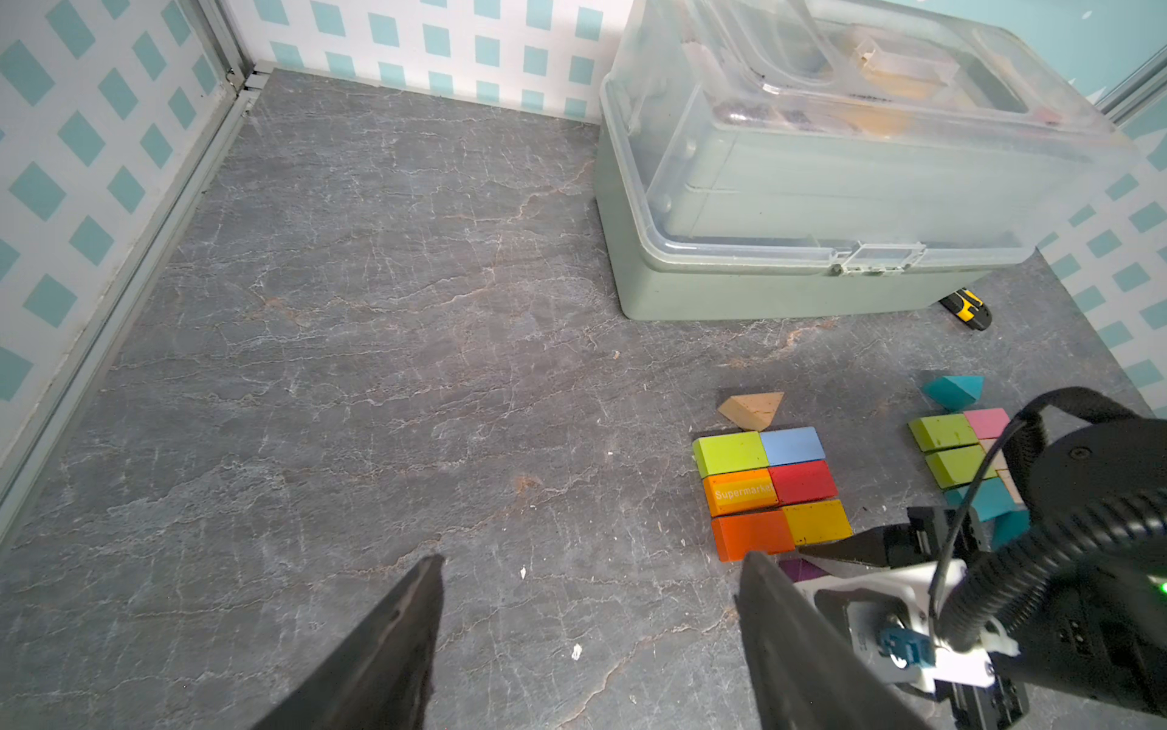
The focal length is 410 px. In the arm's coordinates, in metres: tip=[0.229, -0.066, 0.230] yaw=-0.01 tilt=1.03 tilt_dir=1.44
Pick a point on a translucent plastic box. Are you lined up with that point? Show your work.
Translucent plastic box: pixel (840, 135)
Where the gripper would land if it went straight down: (526, 608)
Gap right in the image ≈ 0.176 m
Gap up in the image ≈ 0.250 m
Image right, in the arm's axes = (cos(yaw), sin(yaw)) = (cos(-0.01), sin(-0.01)) = (1.000, -0.010)
Image up, in the arm's axes = (-sin(yaw), cos(yaw)) = (0.010, 1.000)
Move = gap right × image right + gap up × image up = 0.176 × (1.000, -0.010) + 0.250 × (0.010, 1.000) = (0.178, 0.248) m
New position = tip + move = (0.229, -0.066) + (0.178, 0.248) = (0.407, 0.182) m
Length of the move = √(0.178² + 0.248²) = 0.305 m
Lined up (within 0.02 m)? 0.305 ≥ 0.02, so no
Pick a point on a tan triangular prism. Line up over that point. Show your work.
Tan triangular prism: pixel (751, 409)
Where the gripper would land if it went straight down: (526, 608)
Gap right in the image ≈ 0.190 m
Gap up in the image ≈ 0.145 m
Image right, in the arm's axes = (cos(yaw), sin(yaw)) = (cos(-0.01), sin(-0.01)) = (1.000, -0.010)
Image up, in the arm's axes = (-sin(yaw), cos(yaw)) = (0.010, 1.000)
Move = gap right × image right + gap up × image up = 0.190 × (1.000, -0.010) + 0.145 × (0.010, 1.000) = (0.191, 0.143) m
New position = tip + move = (0.229, -0.066) + (0.191, 0.143) = (0.420, 0.077) m
Length of the move = √(0.191² + 0.143²) = 0.239 m
Lined up to begin with (within 0.02 m)? 0.239 ≥ 0.02, so no
